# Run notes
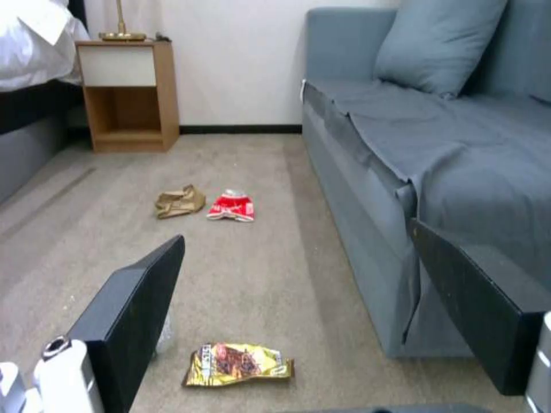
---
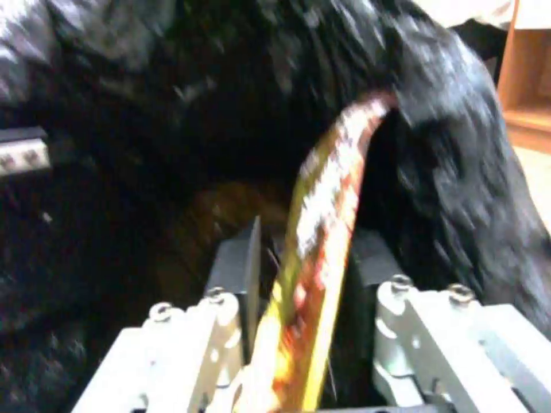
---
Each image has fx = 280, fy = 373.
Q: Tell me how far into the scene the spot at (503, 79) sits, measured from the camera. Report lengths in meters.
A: 0.931m
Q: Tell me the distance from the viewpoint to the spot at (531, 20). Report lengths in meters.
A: 0.831m
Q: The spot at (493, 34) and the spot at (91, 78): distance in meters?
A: 1.202m
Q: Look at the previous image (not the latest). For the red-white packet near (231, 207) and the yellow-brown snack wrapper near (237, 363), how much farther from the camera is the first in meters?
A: 0.499m
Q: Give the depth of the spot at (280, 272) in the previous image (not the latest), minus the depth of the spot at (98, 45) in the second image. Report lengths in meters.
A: 0.620m
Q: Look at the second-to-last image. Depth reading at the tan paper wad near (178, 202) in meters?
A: 1.023m
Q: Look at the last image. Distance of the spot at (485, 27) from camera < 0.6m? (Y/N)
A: N
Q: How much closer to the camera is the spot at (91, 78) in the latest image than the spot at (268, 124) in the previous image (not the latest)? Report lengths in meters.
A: 1.739m
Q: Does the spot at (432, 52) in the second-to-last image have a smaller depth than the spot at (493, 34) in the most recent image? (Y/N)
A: N
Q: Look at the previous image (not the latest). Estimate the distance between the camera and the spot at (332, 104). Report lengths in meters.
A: 0.909m
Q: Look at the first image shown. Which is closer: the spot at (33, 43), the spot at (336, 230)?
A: the spot at (336, 230)
